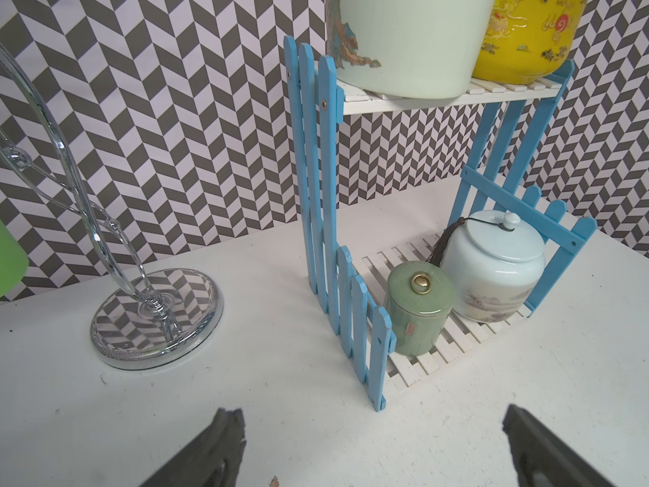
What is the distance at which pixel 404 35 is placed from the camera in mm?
182

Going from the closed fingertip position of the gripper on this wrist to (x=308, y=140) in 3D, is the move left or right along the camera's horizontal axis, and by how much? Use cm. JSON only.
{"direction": "left", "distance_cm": 2.4}

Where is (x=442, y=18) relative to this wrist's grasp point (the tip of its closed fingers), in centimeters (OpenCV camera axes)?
(6.4, -19.2, 8.5)

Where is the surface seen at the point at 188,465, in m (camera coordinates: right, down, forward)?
(-0.034, 0.053, 0.071)

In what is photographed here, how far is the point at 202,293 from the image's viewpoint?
0.404m

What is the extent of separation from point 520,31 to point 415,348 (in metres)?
0.324

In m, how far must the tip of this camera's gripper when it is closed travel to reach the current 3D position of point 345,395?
0.253

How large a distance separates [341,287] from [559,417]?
11.95 inches

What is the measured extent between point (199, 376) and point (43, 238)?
27.8cm

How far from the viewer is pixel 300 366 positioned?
343 millimetres

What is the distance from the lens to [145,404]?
32.2cm

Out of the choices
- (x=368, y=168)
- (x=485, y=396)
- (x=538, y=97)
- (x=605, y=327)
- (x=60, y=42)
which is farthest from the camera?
(x=368, y=168)

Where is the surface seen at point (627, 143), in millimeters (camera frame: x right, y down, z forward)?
(658, -209, 521)

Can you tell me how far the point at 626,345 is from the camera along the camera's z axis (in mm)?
344

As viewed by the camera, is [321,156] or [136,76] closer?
[321,156]

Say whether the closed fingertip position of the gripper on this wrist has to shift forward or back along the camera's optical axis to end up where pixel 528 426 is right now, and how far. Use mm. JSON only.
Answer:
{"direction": "back", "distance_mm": 24}

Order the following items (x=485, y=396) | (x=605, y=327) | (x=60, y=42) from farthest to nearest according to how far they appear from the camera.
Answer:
(x=605, y=327)
(x=60, y=42)
(x=485, y=396)

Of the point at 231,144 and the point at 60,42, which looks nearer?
the point at 60,42

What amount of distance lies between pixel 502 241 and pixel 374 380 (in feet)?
0.734

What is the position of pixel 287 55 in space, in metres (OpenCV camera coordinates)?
(-0.029, -0.151, 0.253)

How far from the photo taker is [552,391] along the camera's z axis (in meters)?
0.304

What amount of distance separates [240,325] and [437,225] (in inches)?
16.44

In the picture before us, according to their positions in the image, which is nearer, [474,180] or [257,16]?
[257,16]

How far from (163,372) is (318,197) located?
272 millimetres

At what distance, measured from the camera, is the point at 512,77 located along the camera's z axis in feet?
0.855

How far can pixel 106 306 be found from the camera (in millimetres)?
394

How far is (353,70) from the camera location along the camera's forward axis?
0.207 metres
